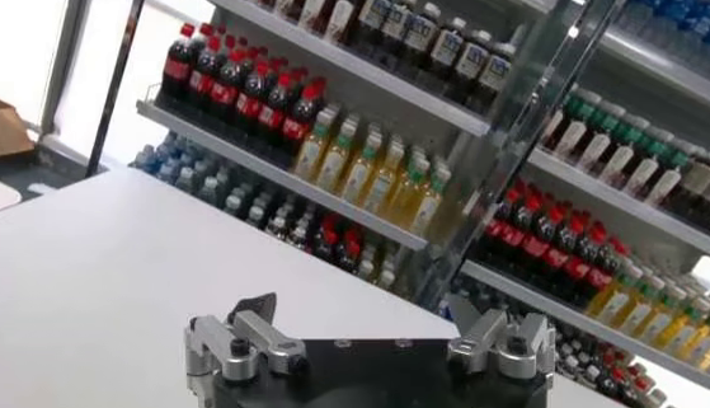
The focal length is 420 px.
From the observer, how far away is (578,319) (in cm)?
119.4

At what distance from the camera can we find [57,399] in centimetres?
28.2

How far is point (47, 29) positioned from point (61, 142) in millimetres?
469

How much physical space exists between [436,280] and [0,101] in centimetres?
189.2

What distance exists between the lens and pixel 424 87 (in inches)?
41.04

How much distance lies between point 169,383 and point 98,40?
172.6 centimetres

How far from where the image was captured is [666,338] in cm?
124.9

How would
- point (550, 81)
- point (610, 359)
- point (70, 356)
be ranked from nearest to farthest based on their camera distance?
point (70, 356) < point (550, 81) < point (610, 359)

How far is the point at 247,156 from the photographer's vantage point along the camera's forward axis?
1.082 meters

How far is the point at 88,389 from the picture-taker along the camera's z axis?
298mm

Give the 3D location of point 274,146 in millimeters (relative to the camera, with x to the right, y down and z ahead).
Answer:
(-215, -153, 1111)

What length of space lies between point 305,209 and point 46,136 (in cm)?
134.9

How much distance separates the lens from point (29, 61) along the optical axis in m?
1.596

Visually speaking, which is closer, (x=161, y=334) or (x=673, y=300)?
(x=161, y=334)

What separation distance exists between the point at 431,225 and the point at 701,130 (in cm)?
81.2

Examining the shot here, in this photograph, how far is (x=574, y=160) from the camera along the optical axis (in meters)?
1.075

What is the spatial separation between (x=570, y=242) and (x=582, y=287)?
0.155 metres

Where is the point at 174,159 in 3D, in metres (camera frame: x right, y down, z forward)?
(-0.518, -0.128, 1.178)

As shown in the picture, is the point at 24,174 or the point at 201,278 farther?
the point at 24,174

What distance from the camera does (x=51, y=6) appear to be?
1.484 m

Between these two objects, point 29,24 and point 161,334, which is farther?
point 29,24

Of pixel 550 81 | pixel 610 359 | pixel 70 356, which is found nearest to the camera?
pixel 70 356

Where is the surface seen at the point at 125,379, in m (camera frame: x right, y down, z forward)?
(-0.178, 0.135, 0.317)
